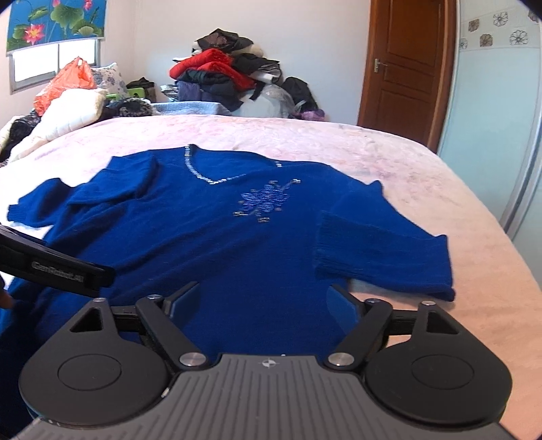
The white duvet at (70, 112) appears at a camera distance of 69 centimeters.
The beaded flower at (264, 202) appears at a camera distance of 33 centimeters.
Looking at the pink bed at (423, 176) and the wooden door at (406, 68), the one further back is the wooden door.
